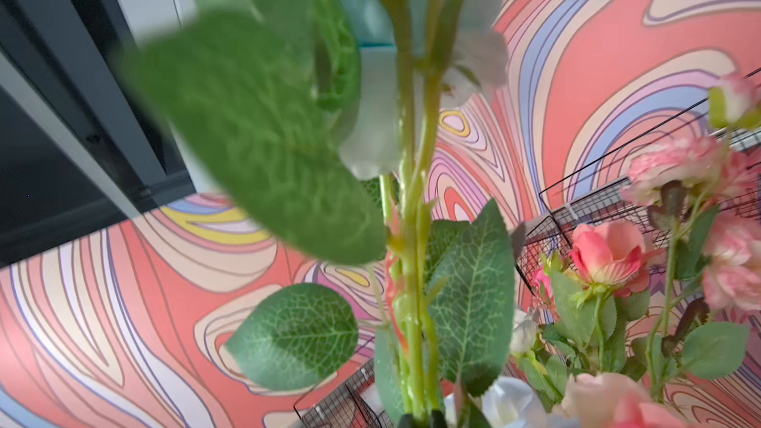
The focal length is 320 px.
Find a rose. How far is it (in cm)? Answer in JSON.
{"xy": [748, 270], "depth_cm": 21.4}
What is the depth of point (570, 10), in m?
0.505
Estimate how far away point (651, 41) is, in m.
0.447
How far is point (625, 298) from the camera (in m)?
0.325
